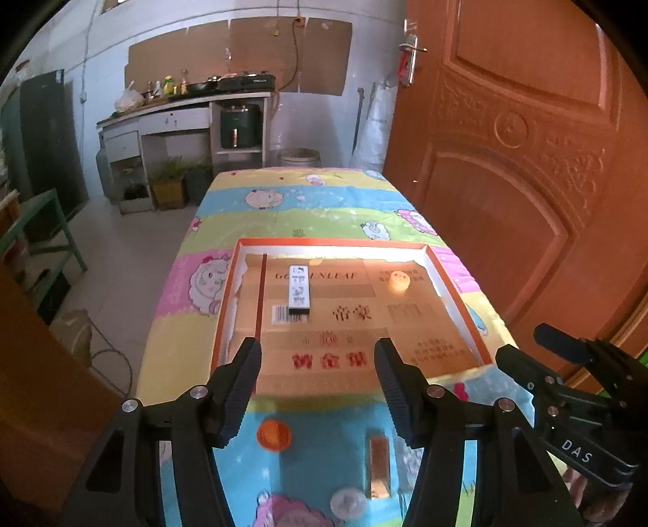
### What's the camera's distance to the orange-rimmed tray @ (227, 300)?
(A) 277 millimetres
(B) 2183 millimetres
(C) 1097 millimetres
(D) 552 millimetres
(A)

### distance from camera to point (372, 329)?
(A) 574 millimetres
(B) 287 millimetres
(B)

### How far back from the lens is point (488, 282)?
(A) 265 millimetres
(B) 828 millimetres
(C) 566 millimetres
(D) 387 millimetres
(C)

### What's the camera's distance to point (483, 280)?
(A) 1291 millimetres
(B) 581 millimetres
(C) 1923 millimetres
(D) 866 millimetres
(B)

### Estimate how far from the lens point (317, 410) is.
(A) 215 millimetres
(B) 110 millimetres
(A)

